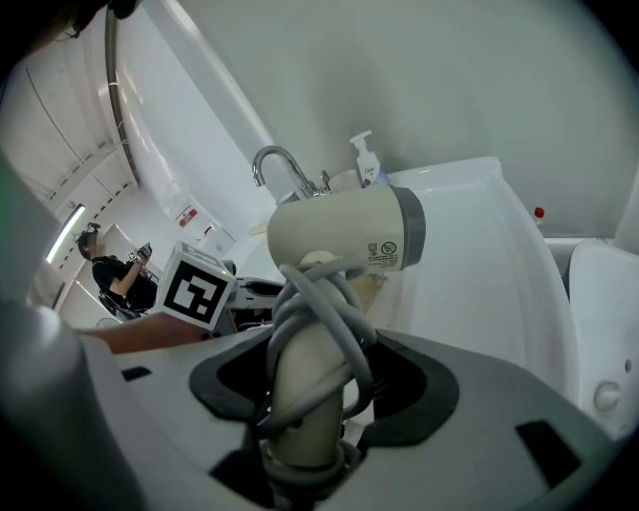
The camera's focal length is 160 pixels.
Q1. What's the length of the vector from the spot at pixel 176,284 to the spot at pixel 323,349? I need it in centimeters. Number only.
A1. 14.8

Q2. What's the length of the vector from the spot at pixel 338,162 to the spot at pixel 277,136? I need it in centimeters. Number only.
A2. 29.6

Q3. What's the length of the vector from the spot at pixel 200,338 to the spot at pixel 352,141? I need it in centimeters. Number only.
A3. 45.7

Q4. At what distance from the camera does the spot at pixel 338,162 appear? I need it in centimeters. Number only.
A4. 55.3

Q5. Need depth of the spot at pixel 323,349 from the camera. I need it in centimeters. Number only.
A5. 6.6

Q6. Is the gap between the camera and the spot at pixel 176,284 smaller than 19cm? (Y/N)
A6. Y

